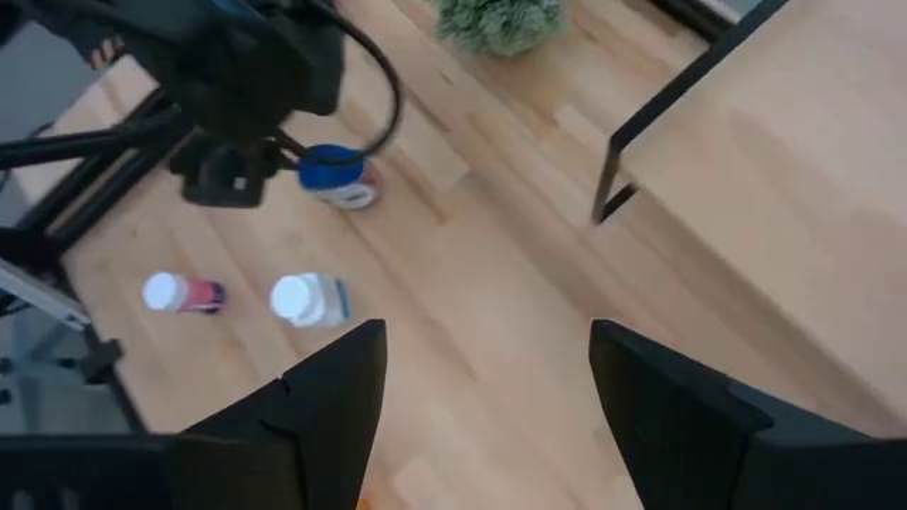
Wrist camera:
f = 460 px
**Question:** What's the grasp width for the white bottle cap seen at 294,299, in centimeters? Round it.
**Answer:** 4

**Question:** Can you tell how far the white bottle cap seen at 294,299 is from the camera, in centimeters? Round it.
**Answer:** 42

